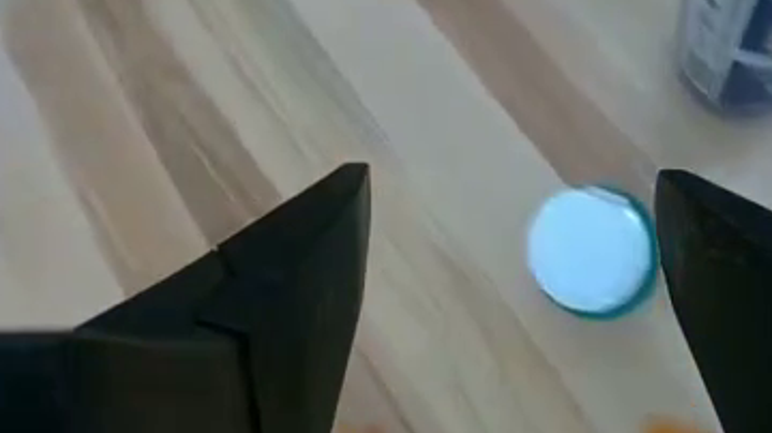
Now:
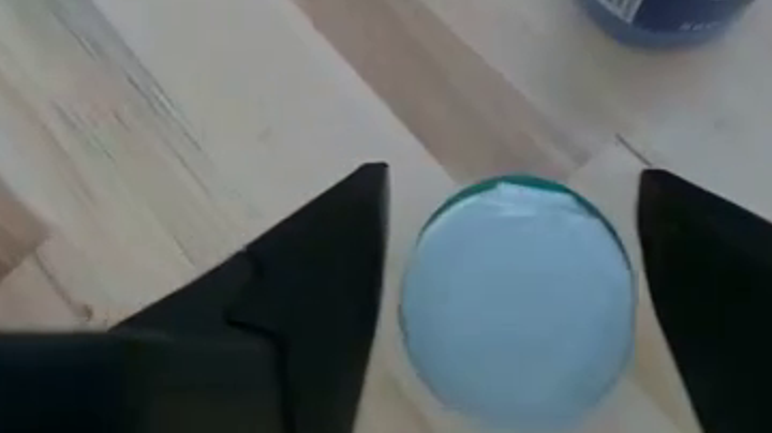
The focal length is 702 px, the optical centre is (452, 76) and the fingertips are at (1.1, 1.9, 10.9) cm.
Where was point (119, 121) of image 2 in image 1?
[346, 142]
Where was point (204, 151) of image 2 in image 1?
[403, 167]
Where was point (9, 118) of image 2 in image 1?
[273, 137]
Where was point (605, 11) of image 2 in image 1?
[697, 89]
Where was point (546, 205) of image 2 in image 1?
[613, 201]
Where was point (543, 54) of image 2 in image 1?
[646, 111]
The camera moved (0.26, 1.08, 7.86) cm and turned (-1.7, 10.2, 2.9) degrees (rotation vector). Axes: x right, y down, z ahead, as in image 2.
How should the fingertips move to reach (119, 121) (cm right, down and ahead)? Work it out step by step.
Match in image 1: (346, 142)
Lens distortion: small
Without the rotation = (346, 142) rotated by (1.7, -10.2, -2.9) degrees = (217, 132)
Parallax in x = 217 - 119 = 98 px
Pixels from centre = 217 - 452 = -235 px
Depth = (focal length × move right - pixels from centre × move ahead) / parallax = (702 × 0.26 - (-235) × 7.86) / 98 = (182.52 - (-1847.1)) / 98 = 2029.62 / 98 = 20.7 cm
Right of the camera = (x - centre x) × depth / focal length = (119 - 452) × 20.7 / 702 = -9.8 cm
Down from the camera = (y - centre y) × depth / focal length = (121 - 76) × 20.7 / 702 = 1.3 cm
From the fingertips = (right, down, depth) - fingertips = (-9.8, 1.3, 20.7) - (1.1, 1.9, 10.9) = (-10.9, -0.6, 9.8) cm
Between the fingers? no
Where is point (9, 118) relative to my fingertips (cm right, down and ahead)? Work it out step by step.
Match in image 1: (273, 137)
Lens distortion: small
Without the rotation = (273, 137) rotated by (1.7, -10.2, -2.9) degrees = (136, 132)
Parallax in x = 136 - 9 = 127 px
Pixels from centre = 136 - 452 = -316 px
Depth = (focal length × move right - pixels from centre × move ahead) / parallax = (702 × 0.26 - (-316) × 7.86) / 127 = (182.52 - (-2483.76)) / 127 = 2666.28 / 127 = 21.0 cm
Right of the camera = (x - centre x) × depth / focal length = (9 - 452) × 21.0 / 702 = -13.3 cm
Down from the camera = (y - centre y) × depth / focal length = (118 - 76) × 21.0 / 702 = 1.3 cm
From the fingertips = (right, down, depth) - fingertips = (-13.3, 1.3, 21.0) - (1.1, 1.9, 10.9) = (-14.4, -0.6, 10.1) cm
Between the fingers? no
